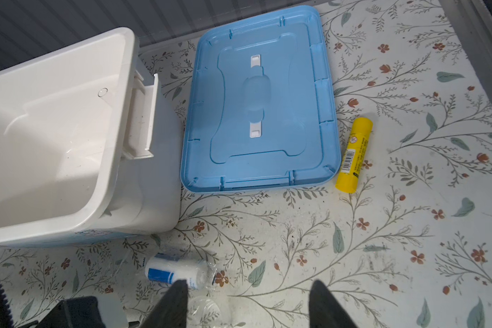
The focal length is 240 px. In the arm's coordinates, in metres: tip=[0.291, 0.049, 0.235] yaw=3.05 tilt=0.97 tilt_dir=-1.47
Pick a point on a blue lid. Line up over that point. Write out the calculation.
Blue lid: pixel (261, 127)
Going straight down, the gripper lands at: (294, 288)
Gap right in the image ≈ -0.031 m
Gap up in the image ≈ 0.218 m
Image right, in the arm's axes = (cos(yaw), sin(yaw)) = (cos(3.05), sin(3.05)) = (-0.996, 0.091)
Image up, in the arm's axes = (-sin(yaw), cos(yaw)) = (-0.091, -0.996)
Move = gap right × image right + gap up × image up = -0.031 × (-0.996, 0.091) + 0.218 × (-0.091, -0.996) = (0.011, -0.220) m
Goal = tip + move = (0.291, 0.049) + (0.011, -0.220) = (0.302, -0.171) m
Distance to move = √(0.011² + (-0.220)²) = 0.220 m
Already lined up (within 0.02 m)? 0.220 ≥ 0.02, so no
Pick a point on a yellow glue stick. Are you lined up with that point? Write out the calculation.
Yellow glue stick: pixel (362, 127)
Going straight down, the gripper lands at: (294, 288)
Gap right in the image ≈ 0.110 m
Gap up in the image ≈ 0.180 m
Image right, in the arm's axes = (cos(yaw), sin(yaw)) = (cos(3.05), sin(3.05)) = (-0.996, 0.091)
Image up, in the arm's axes = (-sin(yaw), cos(yaw)) = (-0.091, -0.996)
Move = gap right × image right + gap up × image up = 0.110 × (-0.996, 0.091) + 0.180 × (-0.091, -0.996) = (-0.126, -0.169) m
Goal = tip + move = (0.291, 0.049) + (-0.126, -0.169) = (0.165, -0.120) m
Distance to move = √((-0.126)² + (-0.169)²) = 0.211 m
Lined up (within 0.02 m)? 0.211 ≥ 0.02, so no
